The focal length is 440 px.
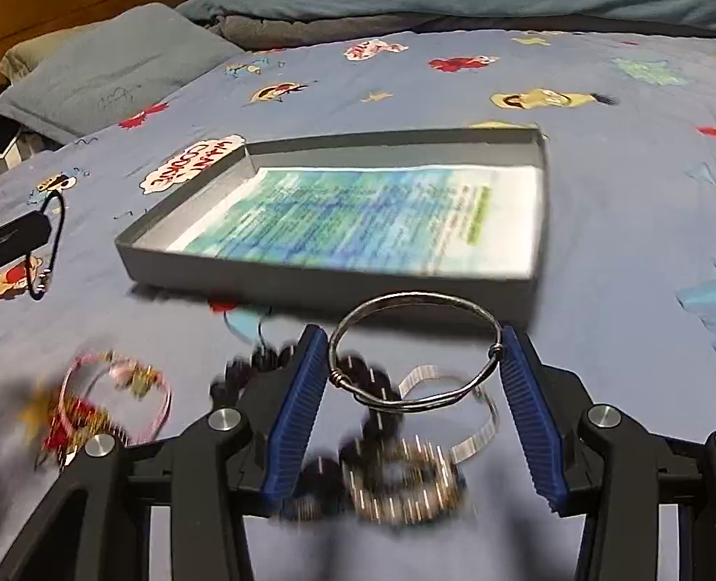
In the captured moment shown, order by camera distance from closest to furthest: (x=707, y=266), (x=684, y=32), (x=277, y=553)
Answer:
1. (x=277, y=553)
2. (x=707, y=266)
3. (x=684, y=32)

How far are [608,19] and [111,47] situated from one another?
4.318 ft

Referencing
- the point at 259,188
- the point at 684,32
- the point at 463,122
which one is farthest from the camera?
the point at 684,32

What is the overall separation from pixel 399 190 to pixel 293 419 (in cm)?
28.1

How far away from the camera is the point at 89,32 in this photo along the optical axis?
2.978 feet

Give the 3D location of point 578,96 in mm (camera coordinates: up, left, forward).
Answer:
(237, -272, 453)

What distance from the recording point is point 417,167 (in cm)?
36.5

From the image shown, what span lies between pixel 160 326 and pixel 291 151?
224 mm

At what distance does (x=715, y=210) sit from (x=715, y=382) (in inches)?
6.08

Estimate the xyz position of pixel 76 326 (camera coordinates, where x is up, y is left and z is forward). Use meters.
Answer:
(-0.036, 0.222, 0.291)

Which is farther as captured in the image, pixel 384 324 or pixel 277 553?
pixel 384 324

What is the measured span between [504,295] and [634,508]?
14.3 centimetres

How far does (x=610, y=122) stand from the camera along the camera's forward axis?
1.222 ft

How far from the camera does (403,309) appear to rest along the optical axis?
222mm

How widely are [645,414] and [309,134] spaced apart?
1.573 feet

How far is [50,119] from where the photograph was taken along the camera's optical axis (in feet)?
2.50

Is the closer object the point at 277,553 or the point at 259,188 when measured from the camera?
the point at 277,553

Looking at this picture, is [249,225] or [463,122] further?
[463,122]

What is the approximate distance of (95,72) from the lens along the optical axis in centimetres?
85.3

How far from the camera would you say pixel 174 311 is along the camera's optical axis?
27.6cm

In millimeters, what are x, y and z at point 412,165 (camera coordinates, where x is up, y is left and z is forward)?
(109, -47, 367)

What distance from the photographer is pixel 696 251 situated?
0.20 meters

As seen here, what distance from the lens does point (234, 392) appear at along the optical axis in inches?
7.56
